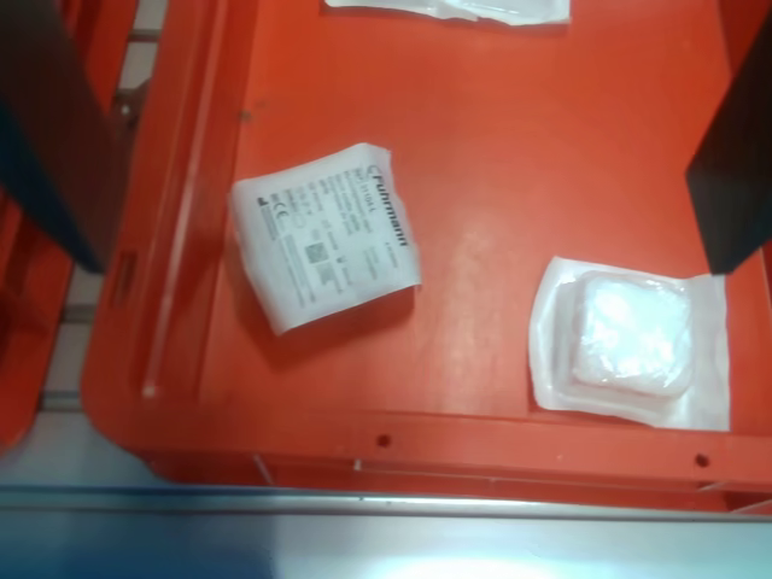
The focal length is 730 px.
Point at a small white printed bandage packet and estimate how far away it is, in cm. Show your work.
Location: (322, 228)
Opposite edges: (244, 262), (404, 212)
Size in pixels = √((404 - 244)² + (262 - 212)²) = 168 px
Real size ≈ 7.3 cm
Distance from the camera = focal length × real size / size in pixels = 730 × 7.3 / 168 = 31.7 cm
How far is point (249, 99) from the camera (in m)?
0.376
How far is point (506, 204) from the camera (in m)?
0.357
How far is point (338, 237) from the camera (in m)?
0.315
